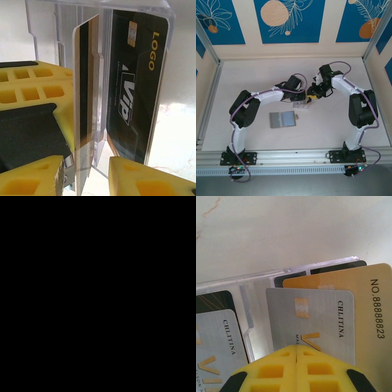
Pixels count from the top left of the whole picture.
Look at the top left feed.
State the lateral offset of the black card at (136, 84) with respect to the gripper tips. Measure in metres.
right 0.02

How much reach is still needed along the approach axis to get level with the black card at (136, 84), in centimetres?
2

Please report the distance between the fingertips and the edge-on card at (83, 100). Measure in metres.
0.03

